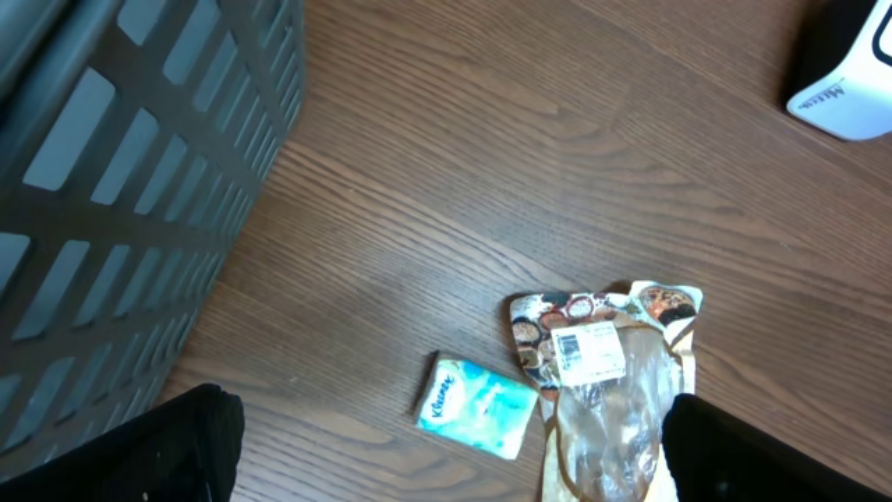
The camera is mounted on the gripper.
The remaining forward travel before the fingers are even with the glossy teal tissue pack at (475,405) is 161 mm.
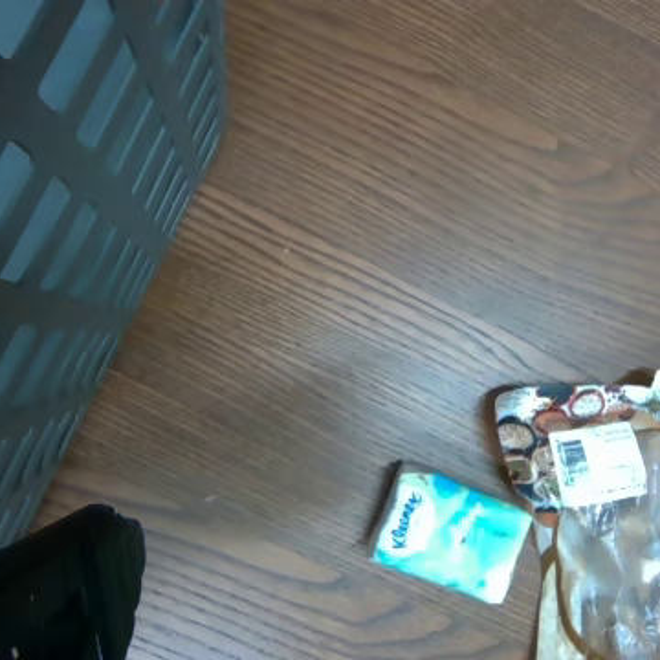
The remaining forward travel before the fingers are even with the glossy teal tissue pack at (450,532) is 161 mm.
